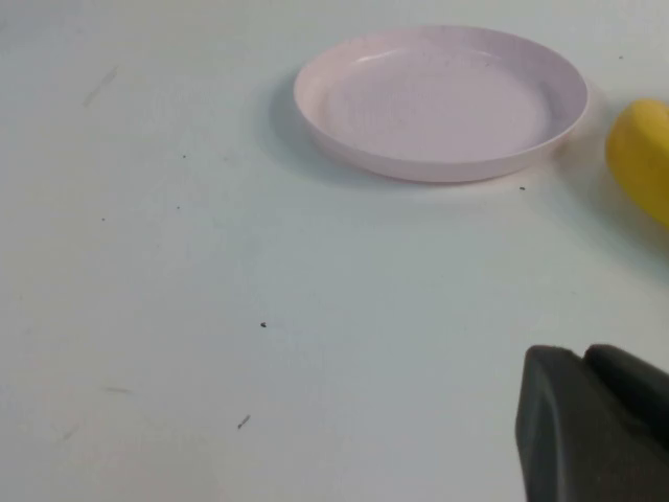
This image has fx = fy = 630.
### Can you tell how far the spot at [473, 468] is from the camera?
Around 231 millimeters.

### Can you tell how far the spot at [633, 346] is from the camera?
Around 268 millimeters.

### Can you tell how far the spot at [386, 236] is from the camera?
Around 330 millimeters.

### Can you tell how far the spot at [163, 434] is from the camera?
Around 248 millimeters.

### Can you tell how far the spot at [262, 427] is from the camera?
Around 248 millimeters.

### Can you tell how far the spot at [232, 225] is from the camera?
Around 344 millimeters.

